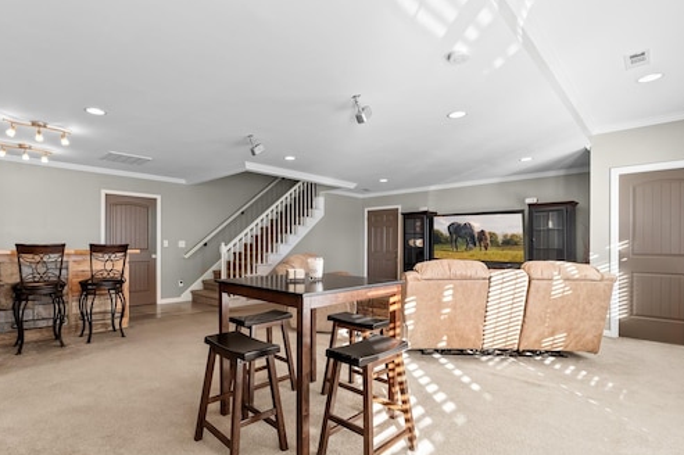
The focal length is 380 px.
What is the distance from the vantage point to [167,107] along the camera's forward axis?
3.62 metres

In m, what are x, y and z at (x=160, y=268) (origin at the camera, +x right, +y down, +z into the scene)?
(-3.38, 0.76, 6.80)

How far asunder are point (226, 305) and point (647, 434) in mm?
2554

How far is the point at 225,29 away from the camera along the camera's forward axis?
243 centimetres

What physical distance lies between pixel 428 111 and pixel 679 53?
6.25 feet

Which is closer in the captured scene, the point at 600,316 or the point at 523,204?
the point at 600,316

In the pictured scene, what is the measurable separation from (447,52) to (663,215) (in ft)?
11.5

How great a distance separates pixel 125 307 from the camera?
4.51 m

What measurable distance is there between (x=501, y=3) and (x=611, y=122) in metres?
3.29

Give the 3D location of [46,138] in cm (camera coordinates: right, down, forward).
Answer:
(-361, -109, 445)

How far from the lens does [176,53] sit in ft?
8.76

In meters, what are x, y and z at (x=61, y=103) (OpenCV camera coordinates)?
(-2.60, -1.15, 3.40)

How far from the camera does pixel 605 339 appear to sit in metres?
4.57

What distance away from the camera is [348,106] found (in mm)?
3727

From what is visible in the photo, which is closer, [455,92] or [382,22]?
[382,22]

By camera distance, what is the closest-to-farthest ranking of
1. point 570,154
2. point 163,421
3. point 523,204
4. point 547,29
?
point 163,421 → point 547,29 → point 570,154 → point 523,204

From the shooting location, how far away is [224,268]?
6349mm

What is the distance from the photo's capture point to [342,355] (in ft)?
5.88

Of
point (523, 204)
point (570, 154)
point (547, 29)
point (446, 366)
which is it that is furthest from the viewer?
point (523, 204)

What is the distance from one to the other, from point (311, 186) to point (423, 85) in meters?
5.09

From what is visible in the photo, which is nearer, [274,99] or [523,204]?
[274,99]

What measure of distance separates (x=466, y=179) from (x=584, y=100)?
3.75m

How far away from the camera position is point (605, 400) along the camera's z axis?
273 cm
